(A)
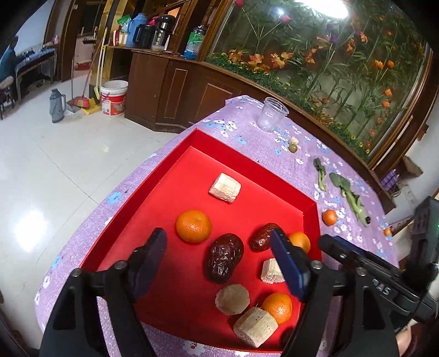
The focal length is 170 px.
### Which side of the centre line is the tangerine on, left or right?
Right.

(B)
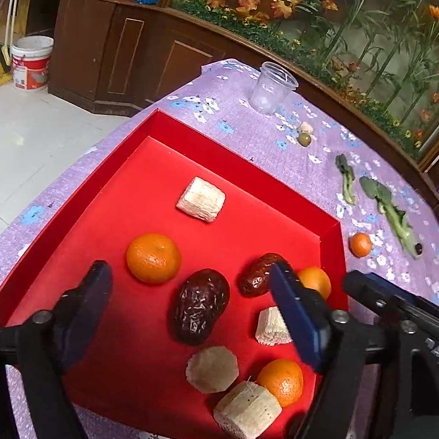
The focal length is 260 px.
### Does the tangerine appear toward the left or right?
Right.

